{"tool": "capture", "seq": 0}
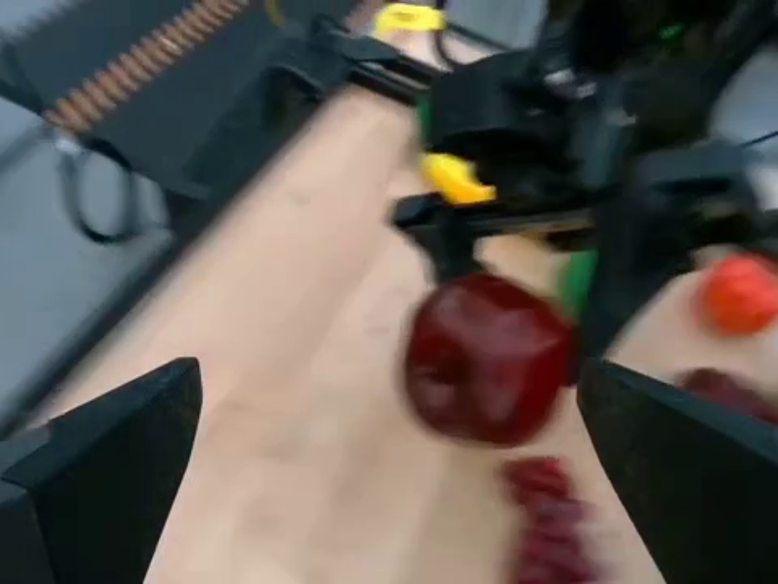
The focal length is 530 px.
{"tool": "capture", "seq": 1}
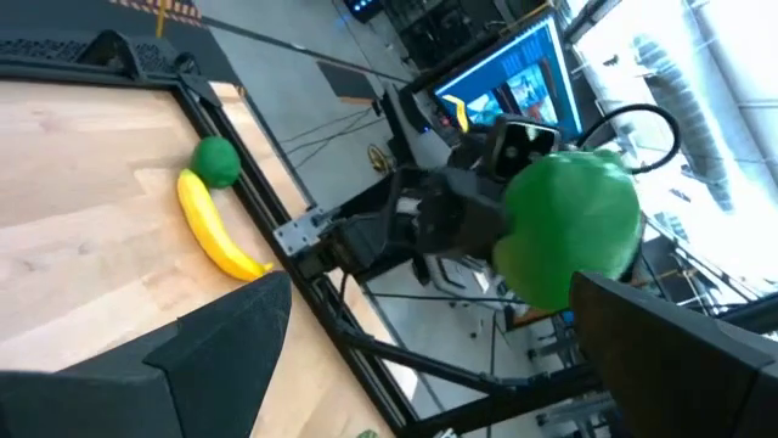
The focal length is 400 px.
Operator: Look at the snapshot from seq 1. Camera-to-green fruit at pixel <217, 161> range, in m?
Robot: The z-distance from the camera to the green fruit at pixel <217, 161> is 0.569 metres.
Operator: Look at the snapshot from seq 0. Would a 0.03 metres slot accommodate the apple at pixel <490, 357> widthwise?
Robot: No.
